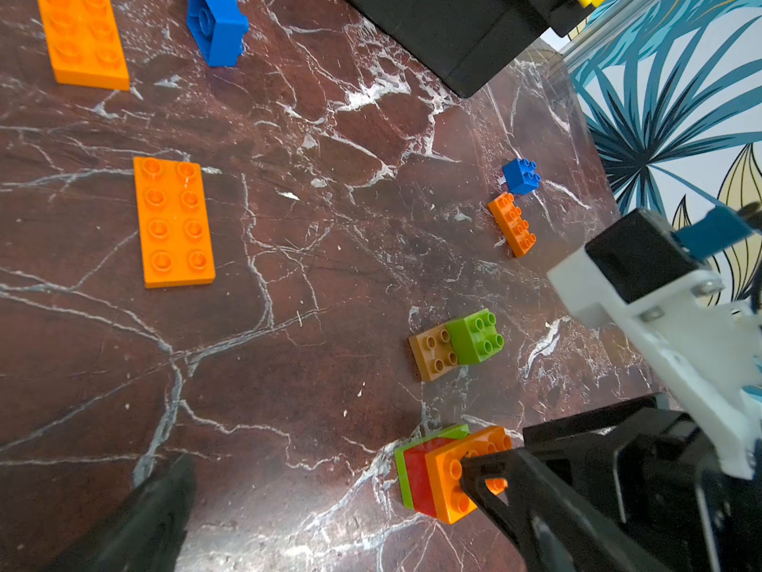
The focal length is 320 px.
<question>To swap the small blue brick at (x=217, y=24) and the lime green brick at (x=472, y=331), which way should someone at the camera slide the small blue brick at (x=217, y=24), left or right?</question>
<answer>right</answer>
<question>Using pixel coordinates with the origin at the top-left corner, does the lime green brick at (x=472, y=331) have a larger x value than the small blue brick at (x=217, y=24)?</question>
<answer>yes</answer>
